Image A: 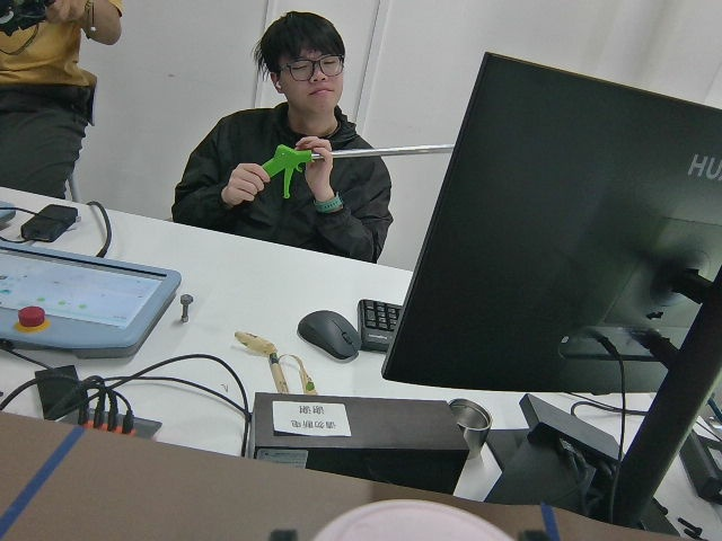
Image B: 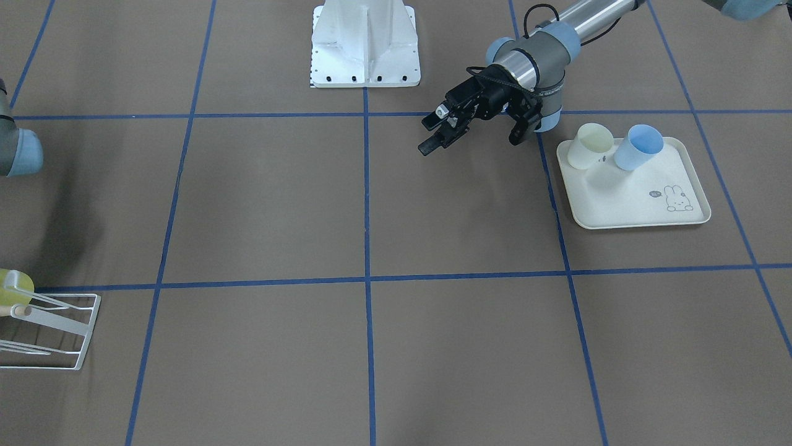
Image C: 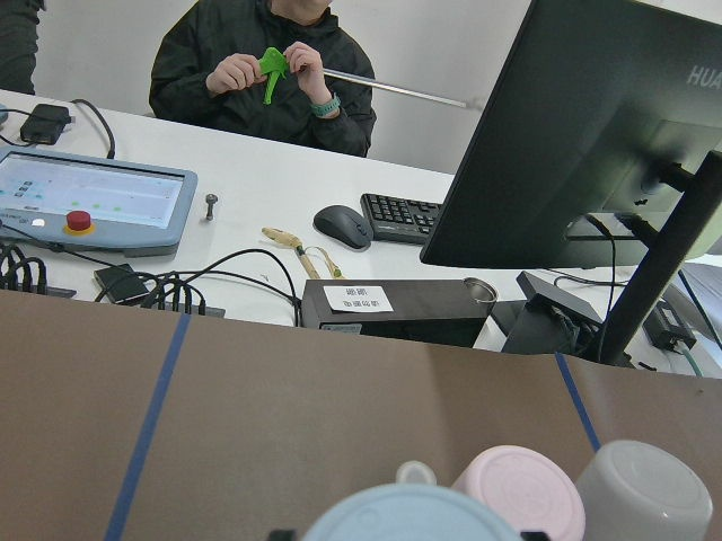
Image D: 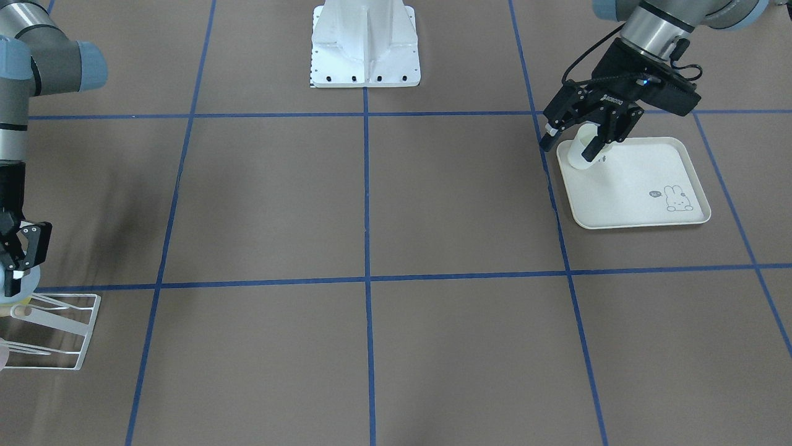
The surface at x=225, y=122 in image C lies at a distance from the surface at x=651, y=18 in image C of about 98.0cm.
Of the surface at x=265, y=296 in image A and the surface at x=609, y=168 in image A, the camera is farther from the surface at x=265, y=296 in image A.
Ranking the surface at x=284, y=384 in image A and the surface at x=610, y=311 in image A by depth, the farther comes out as the surface at x=284, y=384 in image A.
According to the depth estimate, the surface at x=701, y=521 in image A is 62.3cm from the camera.
